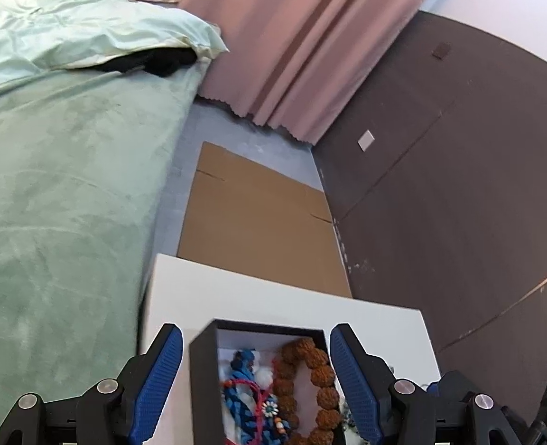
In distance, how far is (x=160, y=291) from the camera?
245 mm

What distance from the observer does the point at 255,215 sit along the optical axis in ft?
3.70

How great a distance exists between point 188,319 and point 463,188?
91.7cm

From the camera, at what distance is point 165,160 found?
1.274 feet

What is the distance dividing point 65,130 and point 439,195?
102.8 cm

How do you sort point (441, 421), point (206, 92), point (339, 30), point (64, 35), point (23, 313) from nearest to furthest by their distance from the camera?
point (441, 421) → point (23, 313) → point (64, 35) → point (339, 30) → point (206, 92)

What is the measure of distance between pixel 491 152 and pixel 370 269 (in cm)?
63.1

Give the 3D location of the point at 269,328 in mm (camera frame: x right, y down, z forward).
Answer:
(-2, 82, 217)

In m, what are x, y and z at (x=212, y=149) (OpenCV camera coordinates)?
(-0.272, -0.334, 1.278)

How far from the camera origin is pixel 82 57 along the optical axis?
39.9 cm

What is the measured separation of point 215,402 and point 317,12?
1.56 meters

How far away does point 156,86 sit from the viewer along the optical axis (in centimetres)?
51.3

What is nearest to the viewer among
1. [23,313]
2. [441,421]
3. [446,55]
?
[441,421]

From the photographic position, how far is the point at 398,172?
110.0 cm

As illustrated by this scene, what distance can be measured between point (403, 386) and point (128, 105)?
0.51 m

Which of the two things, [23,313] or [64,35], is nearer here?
[23,313]

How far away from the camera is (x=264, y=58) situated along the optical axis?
52.06 inches

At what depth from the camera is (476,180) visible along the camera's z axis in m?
0.77

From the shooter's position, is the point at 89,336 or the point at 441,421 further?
the point at 89,336

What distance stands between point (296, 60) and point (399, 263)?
3.530ft

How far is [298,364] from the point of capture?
23.3 centimetres

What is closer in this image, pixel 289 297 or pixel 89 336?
pixel 89 336

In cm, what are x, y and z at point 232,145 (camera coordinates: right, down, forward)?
(-19.6, -38.3, 139.6)
